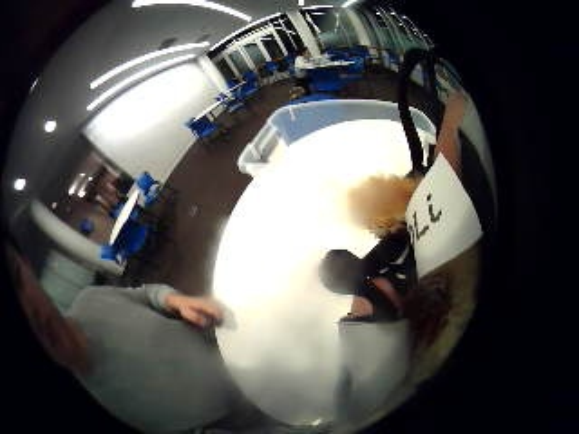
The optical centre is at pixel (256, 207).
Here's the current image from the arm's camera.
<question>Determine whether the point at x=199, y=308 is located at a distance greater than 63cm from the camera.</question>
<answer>no</answer>
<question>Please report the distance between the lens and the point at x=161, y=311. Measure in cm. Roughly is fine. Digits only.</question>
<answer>32</answer>
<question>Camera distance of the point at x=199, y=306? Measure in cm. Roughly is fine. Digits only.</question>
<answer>28</answer>
